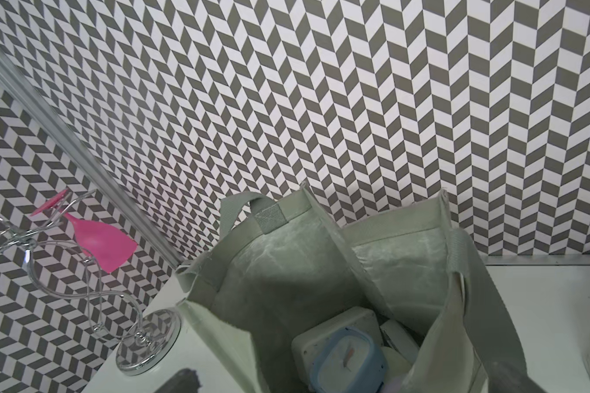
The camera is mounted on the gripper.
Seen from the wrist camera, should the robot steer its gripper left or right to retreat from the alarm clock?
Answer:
Left.
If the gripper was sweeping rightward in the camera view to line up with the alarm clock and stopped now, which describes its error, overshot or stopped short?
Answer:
Stopped short.
